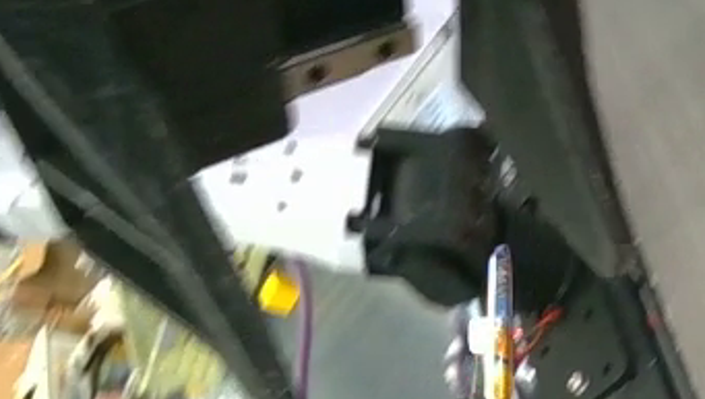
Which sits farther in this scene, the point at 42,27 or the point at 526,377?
the point at 526,377

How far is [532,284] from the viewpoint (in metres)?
0.53

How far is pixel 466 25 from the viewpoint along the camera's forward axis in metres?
0.22

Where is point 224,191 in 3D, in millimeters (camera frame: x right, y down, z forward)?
(-65, -3, 495)

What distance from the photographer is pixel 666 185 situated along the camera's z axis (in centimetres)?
50.7

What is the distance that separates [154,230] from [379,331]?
578 millimetres

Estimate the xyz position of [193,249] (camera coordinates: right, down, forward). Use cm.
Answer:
(-2.8, 1.0, 17.1)

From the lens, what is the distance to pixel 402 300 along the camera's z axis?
722 millimetres

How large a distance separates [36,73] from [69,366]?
2.84m

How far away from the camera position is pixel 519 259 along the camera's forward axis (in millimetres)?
524

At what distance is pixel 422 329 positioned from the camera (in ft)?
2.23

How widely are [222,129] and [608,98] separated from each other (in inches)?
16.27

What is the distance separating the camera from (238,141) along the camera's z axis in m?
0.23

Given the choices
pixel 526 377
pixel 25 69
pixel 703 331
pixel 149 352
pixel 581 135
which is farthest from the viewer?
pixel 149 352

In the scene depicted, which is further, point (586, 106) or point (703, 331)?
point (703, 331)

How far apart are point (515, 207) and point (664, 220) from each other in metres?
0.09

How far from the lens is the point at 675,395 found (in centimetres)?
45.1
